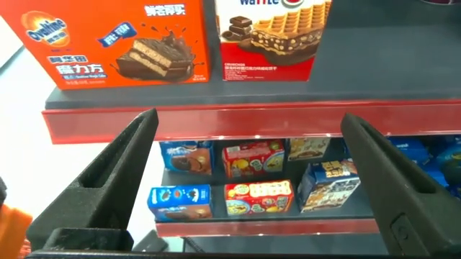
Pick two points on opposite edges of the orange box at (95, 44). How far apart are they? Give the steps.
True size ≈ 16.5 cm
Edges: (24, 44), (206, 44)
Size in the image = 206 − 24 = 182 px
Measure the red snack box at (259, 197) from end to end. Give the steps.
True size ≈ 14.4 cm
Edges: (226, 200), (293, 195)
Size in the image = √((293 − 226)² + (200 − 195)²) = 67 px
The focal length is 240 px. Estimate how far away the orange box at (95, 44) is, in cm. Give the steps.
Depth = focal length × true size / size in the image = 240 × 16.5 / 182 = 21.8 cm
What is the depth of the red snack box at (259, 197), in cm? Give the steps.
Depth = focal length × true size / size in the image = 240 × 14.4 / 67 = 51.6 cm
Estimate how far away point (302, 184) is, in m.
0.520
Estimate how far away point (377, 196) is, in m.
0.092
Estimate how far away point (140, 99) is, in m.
0.237
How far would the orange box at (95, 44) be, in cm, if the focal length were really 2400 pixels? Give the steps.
Depth = focal length × true size / size in the image = 2400 × 16.5 / 182 = 217.6 cm
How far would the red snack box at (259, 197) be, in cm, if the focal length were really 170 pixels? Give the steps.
Depth = focal length × true size / size in the image = 170 × 14.4 / 67 = 36.5 cm
